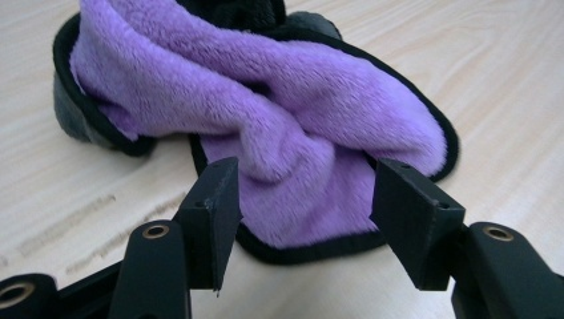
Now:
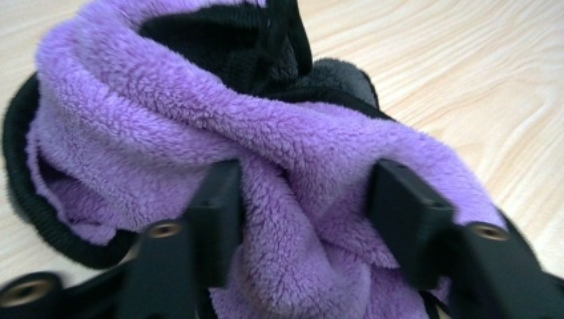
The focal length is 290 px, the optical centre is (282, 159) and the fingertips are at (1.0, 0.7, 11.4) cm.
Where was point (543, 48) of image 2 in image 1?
[487, 2]
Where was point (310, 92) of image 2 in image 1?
[284, 32]
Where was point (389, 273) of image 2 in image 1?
[349, 155]
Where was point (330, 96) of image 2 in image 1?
[300, 35]
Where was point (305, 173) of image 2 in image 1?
[283, 87]
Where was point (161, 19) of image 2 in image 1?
out of view
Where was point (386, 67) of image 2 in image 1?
[352, 22]
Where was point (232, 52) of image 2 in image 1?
[220, 4]
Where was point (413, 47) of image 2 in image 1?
[374, 7]
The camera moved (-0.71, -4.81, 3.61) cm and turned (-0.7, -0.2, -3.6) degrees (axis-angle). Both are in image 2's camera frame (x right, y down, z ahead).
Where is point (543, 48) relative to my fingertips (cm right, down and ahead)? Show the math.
Same point in image 1: (487, 2)
Lens distortion: small
Corrected for the turn = (487, 2) rotated by (0.7, 0.2, 3.6) degrees = (500, 10)
Shift in x = 500 - 543 = -43 px
Pixels from centre = 500 - 282 = 218 px
Depth = (focal length * move right - pixels from centre * move ahead) / shift = (290 * (-0.71) - 218 * 3.61) / (-43) = (-205.9 - 786.98) / (-43) = -992.88 / (-43) = 23.1 cm
Right of the camera: about 21.0 cm
Down from the camera: about -9.0 cm
From the fingertips = (right, down, depth) - fingertips = (21.0, -9.0, 23.1) - (1.0, 0.7, 11.4) = (20.0, -9.7, 11.7) cm
Between the fingers? no
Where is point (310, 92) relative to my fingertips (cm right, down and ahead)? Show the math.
Same point in image 1: (284, 32)
Lens distortion: small
Corrected for the turn = (284, 32) rotated by (0.7, 0.2, 3.6) degrees = (293, 28)
Shift in y = 28 - 92 = -64 px
Pixels from centre = 28 - 159 = -131 px
Depth = (focal length * move down - pixels from centre * move ahead) / shift = (290 * (-4.81) - (-131) * 3.61) / (-64) = (-1394.9 - (-472.91)) / (-64) = -921.99 / (-64) = 14.4 cm
Right of the camera = (x - centre x) * depth / focal length = (310 - 282) * 14.4 / 290 = 1.4 cm
Down from the camera = (y - centre y) * depth / focal length = (92 - 159) * 14.4 / 290 = -3.3 cm
From the fingertips = (right, down, depth) - fingertips = (1.4, -3.3, 14.4) - (1.0, 0.7, 11.4) = (0.4, -4.0, 3.0) cm
Between the fingers? no
